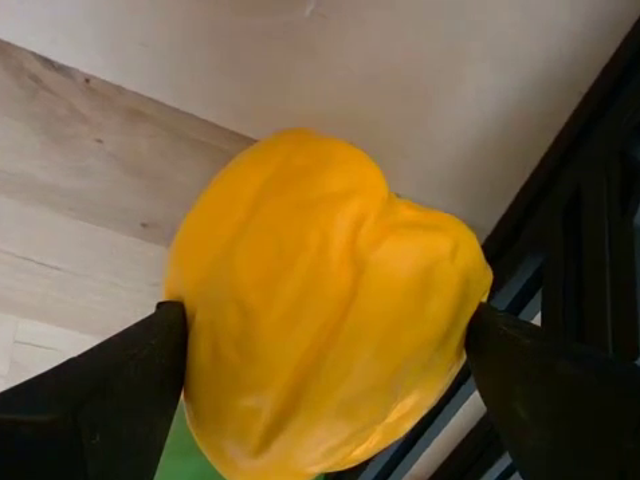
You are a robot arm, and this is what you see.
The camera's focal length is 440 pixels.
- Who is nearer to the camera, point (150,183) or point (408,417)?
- Point (408,417)
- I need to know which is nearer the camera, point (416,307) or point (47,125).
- Point (416,307)
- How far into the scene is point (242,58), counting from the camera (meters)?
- ~0.119 m
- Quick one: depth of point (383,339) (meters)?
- ~0.092 m
